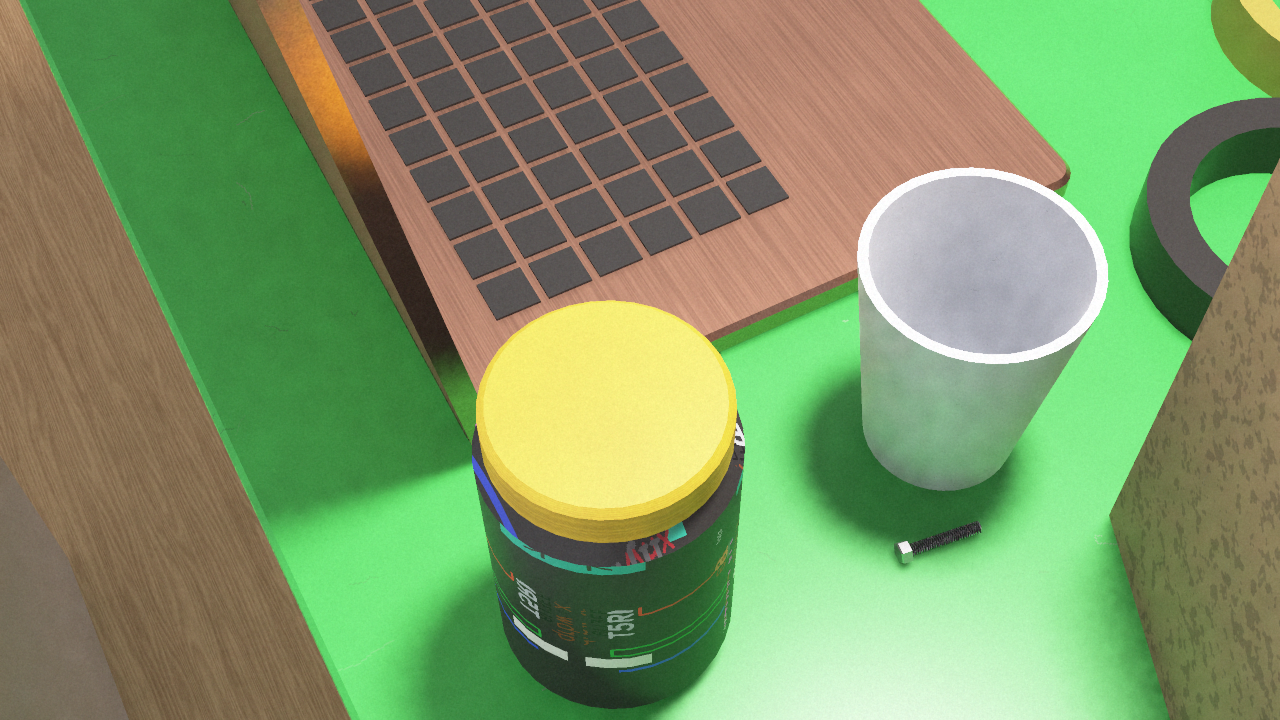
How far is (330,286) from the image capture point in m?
0.543

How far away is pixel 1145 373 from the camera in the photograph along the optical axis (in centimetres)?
51.9

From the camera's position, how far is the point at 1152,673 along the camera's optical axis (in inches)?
18.09

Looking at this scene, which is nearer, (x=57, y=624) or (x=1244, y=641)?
(x=1244, y=641)

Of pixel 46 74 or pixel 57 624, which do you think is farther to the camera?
pixel 46 74

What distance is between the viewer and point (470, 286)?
0.527 m

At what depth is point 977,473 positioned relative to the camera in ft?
1.594

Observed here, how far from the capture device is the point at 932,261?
0.481 meters

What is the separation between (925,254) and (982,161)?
3.68 inches

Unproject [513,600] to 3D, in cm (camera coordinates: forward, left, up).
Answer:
(41.9, 3.3, -6.4)

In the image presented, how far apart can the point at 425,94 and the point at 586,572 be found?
253 millimetres

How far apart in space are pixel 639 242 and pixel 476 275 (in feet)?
0.184

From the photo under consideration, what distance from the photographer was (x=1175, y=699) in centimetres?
44.6

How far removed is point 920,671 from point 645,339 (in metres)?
0.143

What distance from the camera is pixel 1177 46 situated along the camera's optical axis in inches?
23.76

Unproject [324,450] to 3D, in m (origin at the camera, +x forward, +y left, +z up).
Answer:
(0.505, 0.101, -0.029)

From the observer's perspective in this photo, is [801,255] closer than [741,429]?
No
